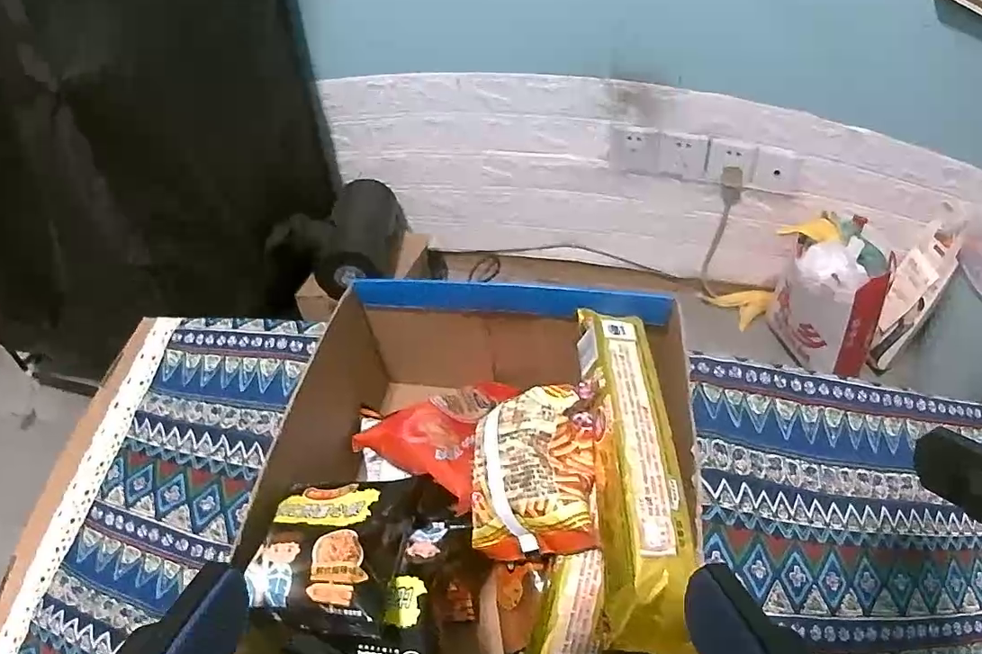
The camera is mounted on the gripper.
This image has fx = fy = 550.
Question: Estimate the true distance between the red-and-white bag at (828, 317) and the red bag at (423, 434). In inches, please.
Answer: 28.9

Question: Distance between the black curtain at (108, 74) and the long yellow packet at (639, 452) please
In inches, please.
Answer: 24.3

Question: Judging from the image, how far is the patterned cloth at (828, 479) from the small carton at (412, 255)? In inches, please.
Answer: 31.7

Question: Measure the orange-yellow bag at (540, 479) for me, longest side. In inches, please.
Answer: 3.3

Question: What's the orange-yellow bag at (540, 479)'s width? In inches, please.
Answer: 2.4

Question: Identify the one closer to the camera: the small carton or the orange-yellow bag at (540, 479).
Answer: orange-yellow bag

